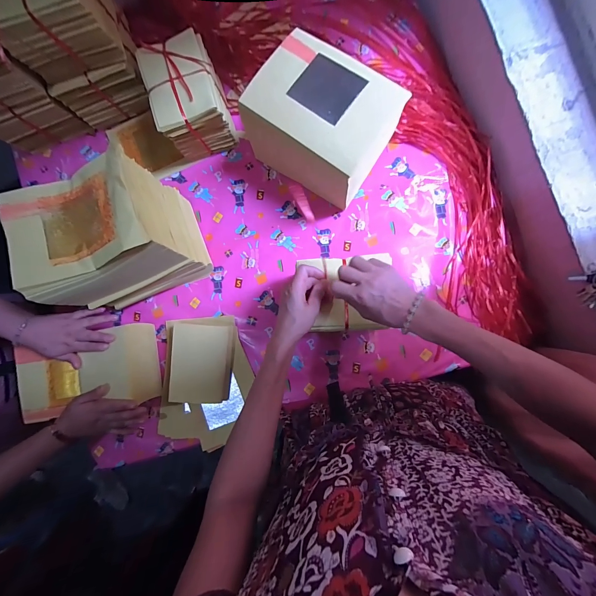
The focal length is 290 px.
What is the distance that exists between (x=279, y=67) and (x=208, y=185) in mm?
280

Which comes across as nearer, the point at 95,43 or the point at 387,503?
the point at 387,503

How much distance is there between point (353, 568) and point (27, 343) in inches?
25.38

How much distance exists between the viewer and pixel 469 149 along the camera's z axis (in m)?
0.581

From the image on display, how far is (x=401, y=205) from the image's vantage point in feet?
2.037

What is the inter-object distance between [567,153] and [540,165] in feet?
0.121

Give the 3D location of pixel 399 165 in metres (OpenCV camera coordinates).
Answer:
(0.215, -0.280, 0.623)

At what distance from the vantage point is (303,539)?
21.6 cm

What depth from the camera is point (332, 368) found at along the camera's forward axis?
0.622m

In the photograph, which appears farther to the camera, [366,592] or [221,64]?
[221,64]

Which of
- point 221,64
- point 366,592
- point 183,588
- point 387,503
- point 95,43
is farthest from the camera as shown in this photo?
point 221,64

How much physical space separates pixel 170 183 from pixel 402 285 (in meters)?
0.558

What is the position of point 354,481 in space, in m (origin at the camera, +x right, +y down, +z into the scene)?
(0.048, 0.156, 0.249)

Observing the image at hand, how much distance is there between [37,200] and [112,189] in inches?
5.59

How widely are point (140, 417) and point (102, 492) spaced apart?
1.209 meters

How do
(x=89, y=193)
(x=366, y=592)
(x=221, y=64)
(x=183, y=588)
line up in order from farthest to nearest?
1. (x=221, y=64)
2. (x=89, y=193)
3. (x=183, y=588)
4. (x=366, y=592)

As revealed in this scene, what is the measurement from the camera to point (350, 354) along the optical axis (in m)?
0.619

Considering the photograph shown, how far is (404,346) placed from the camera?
0.606 meters

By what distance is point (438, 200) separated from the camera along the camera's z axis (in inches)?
24.00

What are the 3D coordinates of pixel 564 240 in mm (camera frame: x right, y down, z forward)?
(430, -93, 476)

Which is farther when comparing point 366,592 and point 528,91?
point 528,91

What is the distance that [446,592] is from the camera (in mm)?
170

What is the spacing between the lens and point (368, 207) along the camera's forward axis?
2.062 feet
